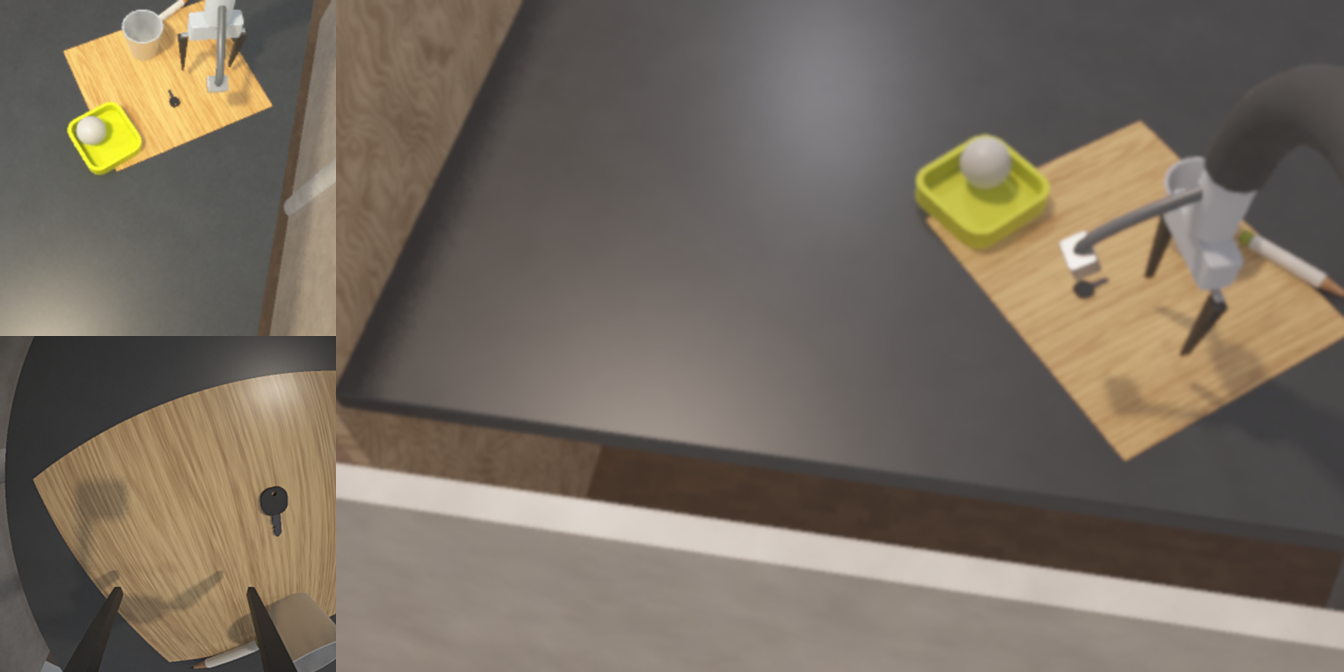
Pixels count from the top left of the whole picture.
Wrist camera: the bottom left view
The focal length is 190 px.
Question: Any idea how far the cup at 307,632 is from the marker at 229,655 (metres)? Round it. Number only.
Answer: 0.14

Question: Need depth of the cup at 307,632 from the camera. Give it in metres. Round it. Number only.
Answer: 0.11

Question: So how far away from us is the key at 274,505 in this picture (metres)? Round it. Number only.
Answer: 0.13

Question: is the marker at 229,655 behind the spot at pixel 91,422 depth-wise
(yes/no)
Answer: yes

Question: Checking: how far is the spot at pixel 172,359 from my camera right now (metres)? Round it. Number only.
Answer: 0.11

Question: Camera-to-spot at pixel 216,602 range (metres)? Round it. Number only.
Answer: 0.17

